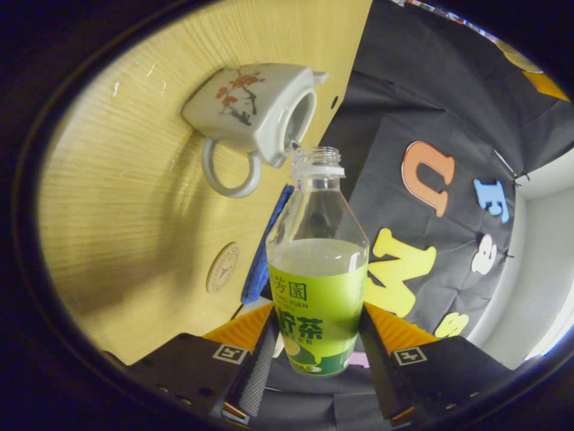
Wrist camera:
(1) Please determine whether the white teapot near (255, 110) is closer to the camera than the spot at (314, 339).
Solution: yes
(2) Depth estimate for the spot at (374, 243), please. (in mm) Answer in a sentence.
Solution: The range from the camera to the spot at (374, 243) is 671 millimetres.
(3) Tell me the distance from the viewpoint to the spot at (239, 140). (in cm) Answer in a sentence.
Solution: The estimated depth of the spot at (239, 140) from the camera is 8.8 centimetres.
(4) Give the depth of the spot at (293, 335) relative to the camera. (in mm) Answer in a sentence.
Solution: In camera coordinates, the spot at (293, 335) has a depth of 101 millimetres.
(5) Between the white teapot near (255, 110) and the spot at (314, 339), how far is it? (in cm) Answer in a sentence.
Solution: The actual distance between the spot at (314, 339) and the white teapot near (255, 110) is close to 14.5 centimetres.
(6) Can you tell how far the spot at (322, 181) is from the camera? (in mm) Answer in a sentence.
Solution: The spot at (322, 181) is at a depth of 101 millimetres.
